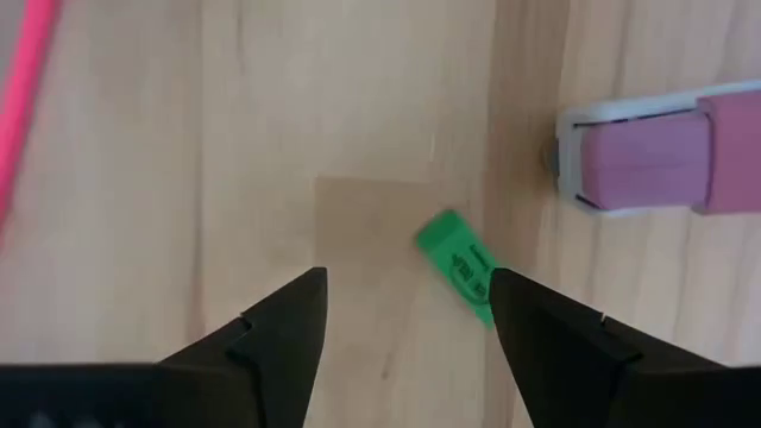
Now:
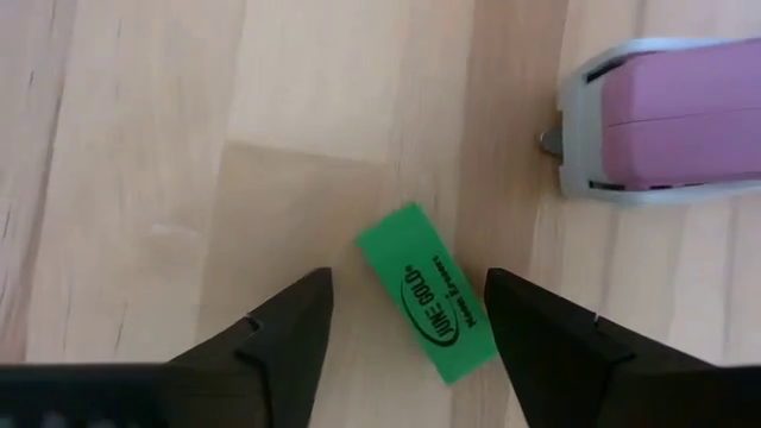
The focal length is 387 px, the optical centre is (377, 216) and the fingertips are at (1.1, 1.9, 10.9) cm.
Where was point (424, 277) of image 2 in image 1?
[466, 261]
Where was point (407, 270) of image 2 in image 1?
[453, 257]
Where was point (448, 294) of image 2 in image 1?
[483, 271]
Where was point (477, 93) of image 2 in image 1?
[496, 123]
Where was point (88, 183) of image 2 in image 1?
[229, 211]
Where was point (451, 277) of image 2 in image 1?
[484, 260]
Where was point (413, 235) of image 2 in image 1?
[453, 233]
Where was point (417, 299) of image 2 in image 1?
[462, 276]
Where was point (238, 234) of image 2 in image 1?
[332, 237]
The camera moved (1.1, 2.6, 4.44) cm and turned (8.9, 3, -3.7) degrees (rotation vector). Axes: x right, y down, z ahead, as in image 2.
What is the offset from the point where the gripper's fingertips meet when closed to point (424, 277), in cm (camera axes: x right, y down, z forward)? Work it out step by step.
Match in image 1: (466, 261)
Lens distortion: small
Without the rotation = (466, 261) rotated by (-8.9, -3, 3.7) degrees = (442, 328)
Shift in y = 328 − 277 = 51 px
Pixels from centre = 328 − 216 = 112 px
Depth = (focal length × move down − pixels from centre × move ahead) / shift = (387 × 2.6 − 112 × 4.44) / 51 = (1006.2 − 497.28) / 51 = 508.92 / 51 = 10.0 cm
Right of the camera = (x − centre x) × depth / focal length = (424 − 377) × 10.0 / 387 = 1.2 cm
Down from the camera = (y − centre y) × depth / focal length = (277 − 216) × 10.0 / 387 = 1.6 cm
Offset = (right, down, depth) − fingertips = (1.2, 1.6, 10.0) − (1.1, 1.9, 10.9) = (0.1, -0.3, -0.9) cm
If I closed now, would that point be between the fingertips? yes
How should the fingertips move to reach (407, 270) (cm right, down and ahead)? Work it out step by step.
Match in image 1: (453, 257)
Lens distortion: small
Without the rotation = (453, 257) rotated by (-8.9, -3, 3.7) degrees = (429, 323)
Shift in y = 323 − 270 = 53 px
Pixels from centre = 323 − 216 = 107 px
Depth = (focal length × move down − pixels from centre × move ahead) / shift = (387 × 2.6 − 107 × 4.44) / 53 = (1006.2 − 475.08) / 53 = 531.12 / 53 = 10.0 cm
Right of the camera = (x − centre x) × depth / focal length = (407 − 377) × 10.0 / 387 = 0.8 cm
Down from the camera = (y − centre y) × depth / focal length = (270 − 216) × 10.0 / 387 = 1.4 cm
Offset = (right, down, depth) − fingertips = (0.8, 1.4, 10.0) − (1.1, 1.9, 10.9) = (-0.3, -0.5, -0.9) cm
If I closed now, would that point be between the fingertips? yes
